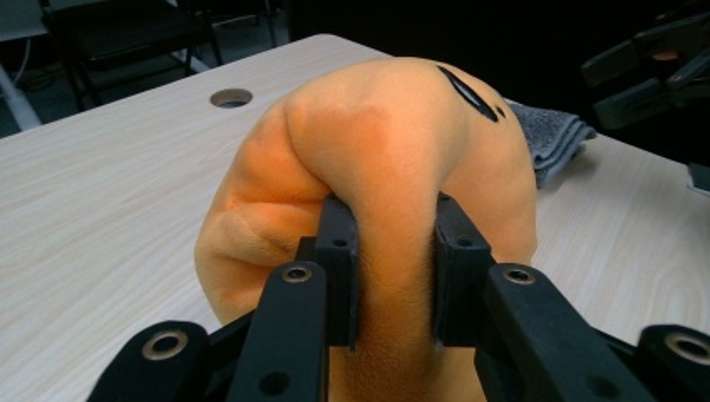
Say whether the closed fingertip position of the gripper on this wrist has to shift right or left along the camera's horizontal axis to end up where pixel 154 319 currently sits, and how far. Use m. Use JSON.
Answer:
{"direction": "left", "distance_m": 0.134}

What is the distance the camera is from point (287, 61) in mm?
520

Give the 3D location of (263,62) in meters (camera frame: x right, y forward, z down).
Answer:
(-0.128, 0.510, -0.195)

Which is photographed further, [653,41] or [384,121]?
[653,41]

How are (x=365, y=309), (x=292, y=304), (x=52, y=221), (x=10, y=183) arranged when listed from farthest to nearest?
(x=10, y=183)
(x=52, y=221)
(x=365, y=309)
(x=292, y=304)

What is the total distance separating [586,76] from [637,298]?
205mm

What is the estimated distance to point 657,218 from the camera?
12.60 inches

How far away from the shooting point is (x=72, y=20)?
112.6cm

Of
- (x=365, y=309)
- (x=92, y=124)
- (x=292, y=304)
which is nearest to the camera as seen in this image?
(x=292, y=304)

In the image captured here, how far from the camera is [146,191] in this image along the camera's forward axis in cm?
30.8

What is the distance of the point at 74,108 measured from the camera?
1411 mm

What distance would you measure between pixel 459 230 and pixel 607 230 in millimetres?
294

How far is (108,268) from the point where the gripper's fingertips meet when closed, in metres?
0.230

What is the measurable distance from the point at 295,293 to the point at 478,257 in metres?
0.037

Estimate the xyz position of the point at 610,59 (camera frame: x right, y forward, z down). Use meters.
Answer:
(0.230, 0.325, -0.128)

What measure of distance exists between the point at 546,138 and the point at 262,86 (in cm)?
33.2

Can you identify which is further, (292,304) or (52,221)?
(52,221)

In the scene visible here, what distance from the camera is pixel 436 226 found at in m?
0.085

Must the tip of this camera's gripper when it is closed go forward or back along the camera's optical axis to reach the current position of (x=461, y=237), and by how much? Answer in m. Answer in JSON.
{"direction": "back", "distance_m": 0.036}

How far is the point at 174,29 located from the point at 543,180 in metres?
1.210

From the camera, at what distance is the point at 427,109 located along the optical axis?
0.089 meters

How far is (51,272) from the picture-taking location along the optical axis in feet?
0.804

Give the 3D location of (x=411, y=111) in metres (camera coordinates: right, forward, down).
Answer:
(0.013, 0.087, -0.021)

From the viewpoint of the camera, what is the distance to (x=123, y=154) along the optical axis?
1.124ft

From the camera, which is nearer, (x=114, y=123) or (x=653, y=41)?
(x=653, y=41)

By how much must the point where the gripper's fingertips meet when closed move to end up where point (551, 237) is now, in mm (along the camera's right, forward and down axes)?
(152, 183, 22)

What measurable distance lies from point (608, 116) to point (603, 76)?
3.74 inches
